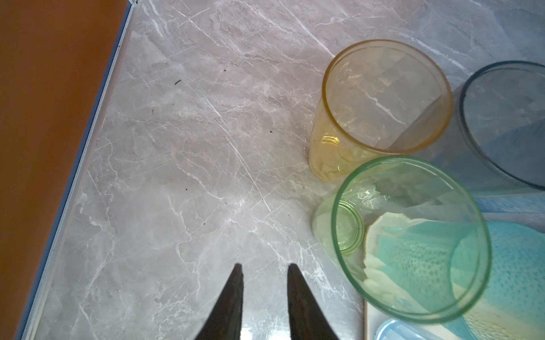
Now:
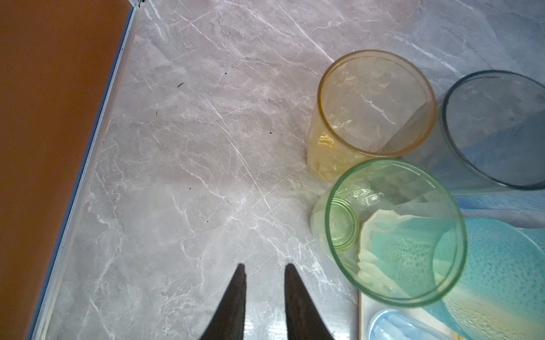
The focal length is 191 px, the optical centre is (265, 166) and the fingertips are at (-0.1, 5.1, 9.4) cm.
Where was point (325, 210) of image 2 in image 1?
[331, 211]
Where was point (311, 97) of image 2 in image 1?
[314, 95]
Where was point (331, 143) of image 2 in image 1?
[336, 141]
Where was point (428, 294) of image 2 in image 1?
[447, 309]
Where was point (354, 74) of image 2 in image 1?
[358, 71]
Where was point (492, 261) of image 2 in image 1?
[511, 269]
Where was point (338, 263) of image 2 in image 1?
[344, 268]
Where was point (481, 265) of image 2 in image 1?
[499, 273]
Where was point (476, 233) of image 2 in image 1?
[493, 239]
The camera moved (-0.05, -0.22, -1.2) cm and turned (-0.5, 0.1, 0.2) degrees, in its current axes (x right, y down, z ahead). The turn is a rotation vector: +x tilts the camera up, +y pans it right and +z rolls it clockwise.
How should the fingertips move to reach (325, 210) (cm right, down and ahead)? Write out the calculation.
In image 1: (331, 211)
Lens distortion: small
With the camera's turn undone = (331, 211) rotated by (0.5, -0.1, -0.2) degrees = (331, 209)
Shift in x = 331 − 325 = 6 px, too small to triangulate
Estimated depth ≈ 12.4 cm
Right of the camera ≈ 3.9 cm
Down from the camera ≈ 2.6 cm
Offset = (right, down, depth) − fingertips = (3.9, 2.6, 12.4) − (-0.1, 5.1, 9.4) = (4.0, -2.5, 3.0) cm
Would closing now pinch that exact spot? no
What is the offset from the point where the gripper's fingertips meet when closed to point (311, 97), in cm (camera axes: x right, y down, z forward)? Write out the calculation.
In image 1: (314, 95)
Lens distortion: small
With the camera's turn undone = (314, 95) rotated by (0.5, -0.1, -0.2) degrees = (314, 93)
Shift in y = 93 − 97 = -4 px, too small to triangulate
Estimated depth ≈ 30.0 cm
Right of the camera ≈ 7.2 cm
Down from the camera ≈ -10.1 cm
Offset = (right, down, depth) − fingertips = (7.2, -10.1, 30.0) − (-0.1, 5.1, 9.4) = (7.3, -15.2, 20.6) cm
Would closing now pinch that exact spot? no
